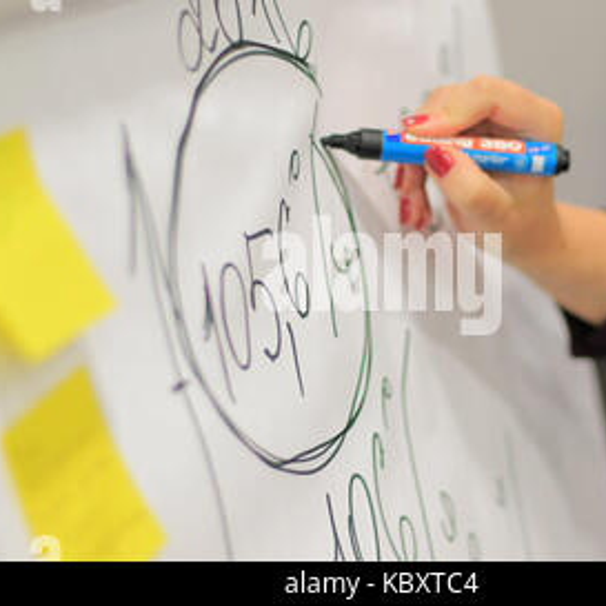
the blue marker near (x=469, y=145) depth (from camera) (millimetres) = 636
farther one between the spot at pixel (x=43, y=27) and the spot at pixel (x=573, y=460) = spot at pixel (x=573, y=460)
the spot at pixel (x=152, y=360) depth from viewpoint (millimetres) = 476
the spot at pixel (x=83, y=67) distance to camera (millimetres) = 459
